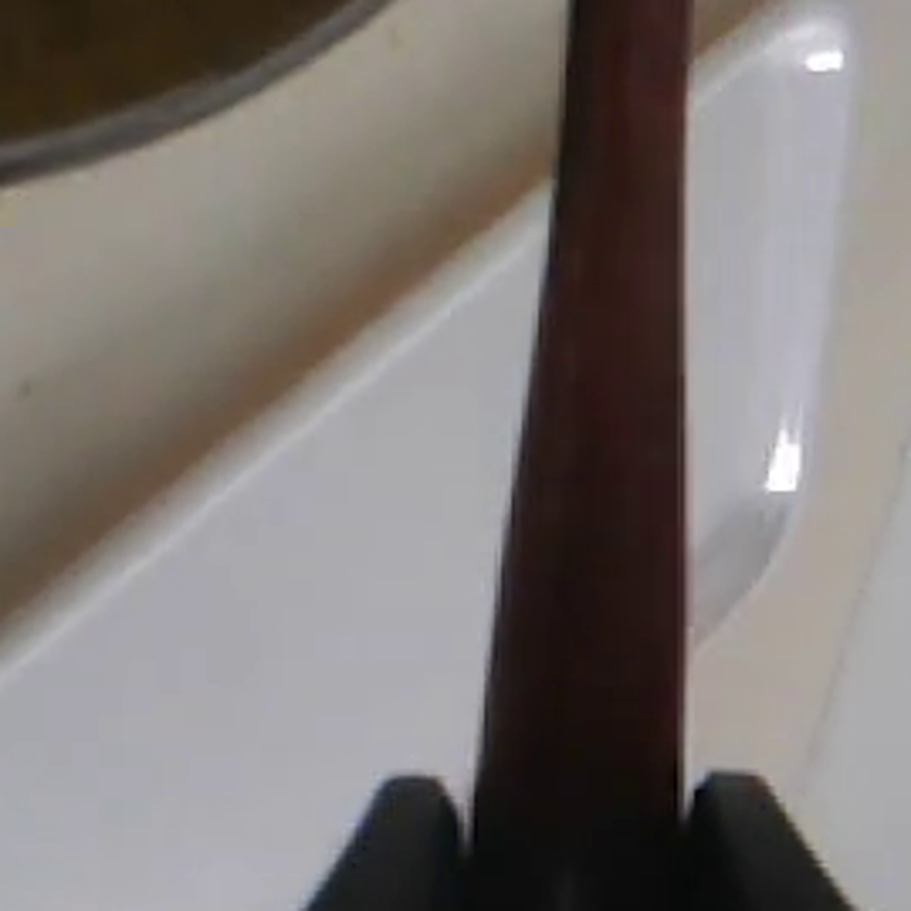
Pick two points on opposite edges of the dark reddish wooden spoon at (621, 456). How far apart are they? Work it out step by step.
Actual size ≈ 1.1 cm
Edge pixels: (519, 451), (685, 460)
Size in pixels = √((685 − 519)² + (460 − 451)²) = 166 px
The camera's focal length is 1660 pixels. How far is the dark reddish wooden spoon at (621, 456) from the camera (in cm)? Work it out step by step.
Distance from the camera = focal length × actual size / size in pixels = 1660 × 1.1 / 166 = 11.0 cm
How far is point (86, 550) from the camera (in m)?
0.233
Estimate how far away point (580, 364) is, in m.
0.110
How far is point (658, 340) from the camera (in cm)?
11.1
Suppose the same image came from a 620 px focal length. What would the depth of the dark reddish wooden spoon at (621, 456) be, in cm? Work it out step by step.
Distance from the camera = focal length × actual size / size in pixels = 620 × 1.1 / 166 = 4.1 cm
